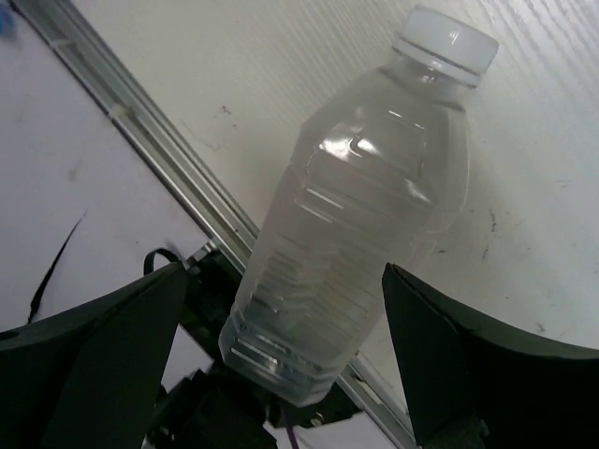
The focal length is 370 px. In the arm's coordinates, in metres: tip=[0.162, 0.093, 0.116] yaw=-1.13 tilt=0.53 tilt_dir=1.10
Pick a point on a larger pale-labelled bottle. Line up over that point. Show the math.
Larger pale-labelled bottle: at (372, 186)
Going straight down, the gripper lands at: (346, 183)
Offset right in the image: about 0.019 m
Offset up in the image: about 0.008 m
Image right, in the arm's axes = (cos(yaw), sin(yaw)) = (cos(-1.13), sin(-1.13)) = (0.427, -0.904)
Image up, in the arm's axes = (-sin(yaw), cos(yaw)) = (0.904, 0.427)
Move = offset right * image right + offset up * image up = 0.019 * (0.427, -0.904) + 0.008 * (0.904, 0.427) = (0.015, -0.014) m
Target = tip + move = (0.162, 0.093) + (0.015, -0.014) = (0.177, 0.079) m
Length of the move = sqrt(0.015^2 + (-0.014)^2) = 0.021 m
Already lined up (within 0.02 m)? 0.021 >= 0.02, so no
